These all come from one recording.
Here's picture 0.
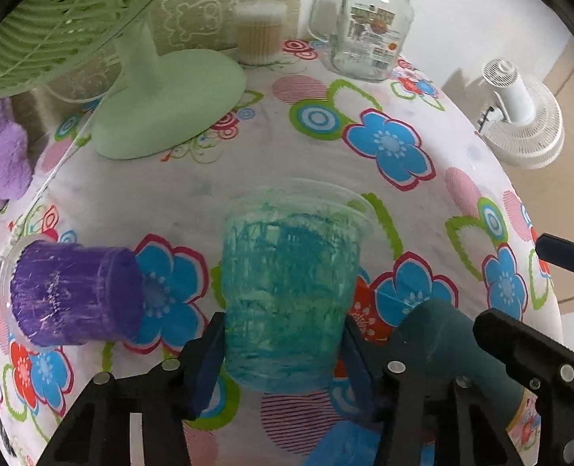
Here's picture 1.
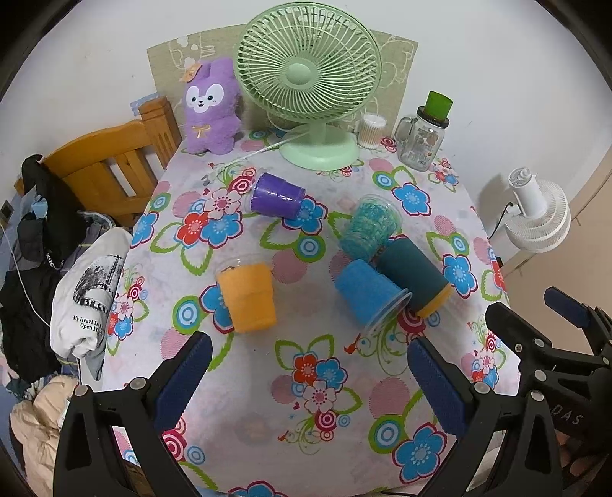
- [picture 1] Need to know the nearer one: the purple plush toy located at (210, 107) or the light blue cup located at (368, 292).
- the light blue cup
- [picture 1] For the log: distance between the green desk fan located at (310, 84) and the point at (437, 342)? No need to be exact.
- 40 cm
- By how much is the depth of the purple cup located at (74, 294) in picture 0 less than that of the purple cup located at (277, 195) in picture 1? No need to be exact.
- 25 cm
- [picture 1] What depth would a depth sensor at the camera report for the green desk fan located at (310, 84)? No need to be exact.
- 25 cm
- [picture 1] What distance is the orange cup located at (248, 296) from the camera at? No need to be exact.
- 26 cm
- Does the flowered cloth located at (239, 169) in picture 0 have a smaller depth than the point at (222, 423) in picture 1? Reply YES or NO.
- YES
